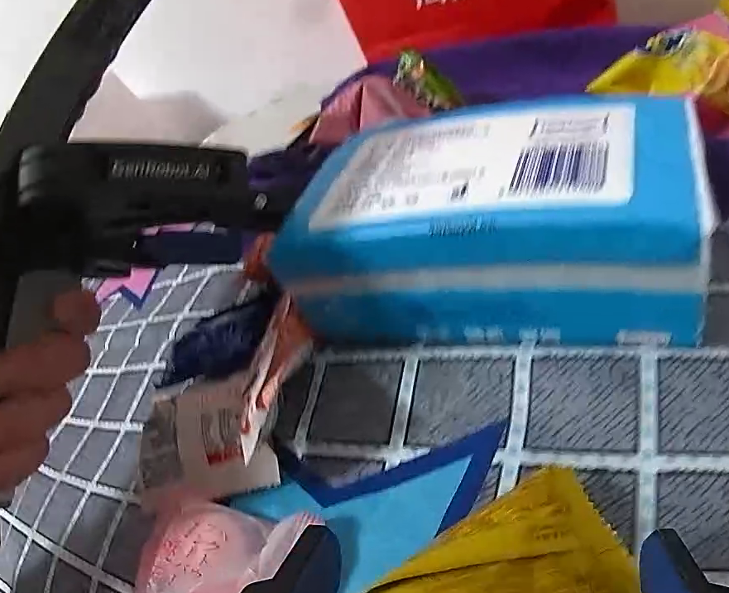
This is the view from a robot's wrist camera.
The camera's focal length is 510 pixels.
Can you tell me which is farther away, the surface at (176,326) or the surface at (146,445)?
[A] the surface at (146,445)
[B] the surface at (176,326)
B

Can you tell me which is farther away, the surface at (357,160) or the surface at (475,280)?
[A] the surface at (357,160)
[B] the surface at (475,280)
A

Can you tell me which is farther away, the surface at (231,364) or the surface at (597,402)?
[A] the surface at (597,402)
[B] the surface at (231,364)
B

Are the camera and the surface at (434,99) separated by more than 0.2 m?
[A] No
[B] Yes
B

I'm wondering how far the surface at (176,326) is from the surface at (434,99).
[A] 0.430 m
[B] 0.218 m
B

